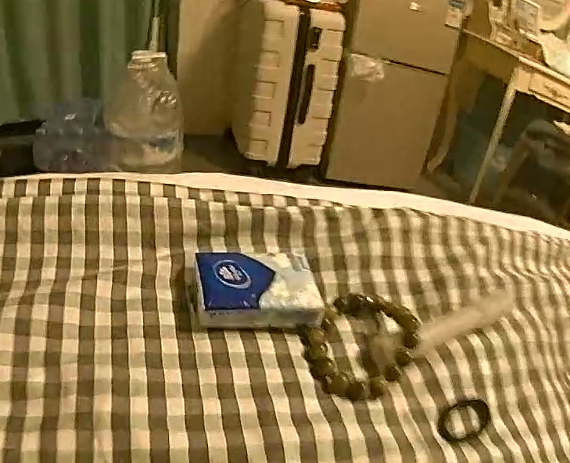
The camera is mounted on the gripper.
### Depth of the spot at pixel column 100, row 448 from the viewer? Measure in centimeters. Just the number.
20.1

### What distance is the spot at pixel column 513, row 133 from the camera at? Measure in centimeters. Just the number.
167.9

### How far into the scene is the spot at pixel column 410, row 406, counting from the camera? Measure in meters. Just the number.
0.263

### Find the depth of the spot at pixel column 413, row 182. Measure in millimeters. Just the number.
1851

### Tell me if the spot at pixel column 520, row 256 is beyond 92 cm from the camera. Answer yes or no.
No

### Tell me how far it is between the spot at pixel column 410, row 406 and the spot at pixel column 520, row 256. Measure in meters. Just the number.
0.200

